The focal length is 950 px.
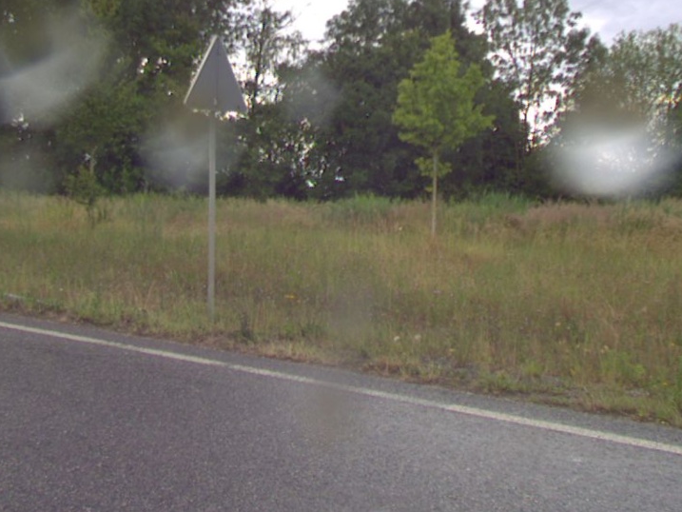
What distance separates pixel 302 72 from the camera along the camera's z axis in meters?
45.1

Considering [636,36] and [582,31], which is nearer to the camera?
[582,31]

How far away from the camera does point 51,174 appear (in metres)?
43.7

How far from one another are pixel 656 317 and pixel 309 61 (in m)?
36.7

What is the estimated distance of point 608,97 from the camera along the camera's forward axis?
123 ft

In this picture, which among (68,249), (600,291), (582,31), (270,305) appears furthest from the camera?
(582,31)

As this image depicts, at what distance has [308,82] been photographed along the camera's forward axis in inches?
1781

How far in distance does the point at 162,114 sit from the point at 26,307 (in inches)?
1301

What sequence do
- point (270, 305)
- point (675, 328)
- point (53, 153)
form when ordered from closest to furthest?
point (675, 328) < point (270, 305) < point (53, 153)

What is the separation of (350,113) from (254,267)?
23.7 metres

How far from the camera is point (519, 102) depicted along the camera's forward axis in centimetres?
3893

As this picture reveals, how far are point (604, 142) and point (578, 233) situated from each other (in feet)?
56.9

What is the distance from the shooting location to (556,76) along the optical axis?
37772 mm

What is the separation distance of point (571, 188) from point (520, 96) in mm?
4215

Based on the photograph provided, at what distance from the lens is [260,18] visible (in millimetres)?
55079

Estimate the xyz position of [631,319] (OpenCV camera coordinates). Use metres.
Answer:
(3.37, 0.69, 11.56)

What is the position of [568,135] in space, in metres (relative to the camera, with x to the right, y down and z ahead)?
(8.73, -4.56, 37.14)

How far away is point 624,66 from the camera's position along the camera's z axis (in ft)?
131

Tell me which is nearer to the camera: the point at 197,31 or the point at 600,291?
the point at 600,291

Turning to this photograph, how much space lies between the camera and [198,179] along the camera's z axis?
42552 millimetres

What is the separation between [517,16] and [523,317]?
92.9 ft

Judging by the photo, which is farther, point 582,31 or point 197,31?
point 197,31

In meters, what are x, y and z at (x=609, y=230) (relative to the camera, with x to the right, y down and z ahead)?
(6.17, -0.61, 22.60)
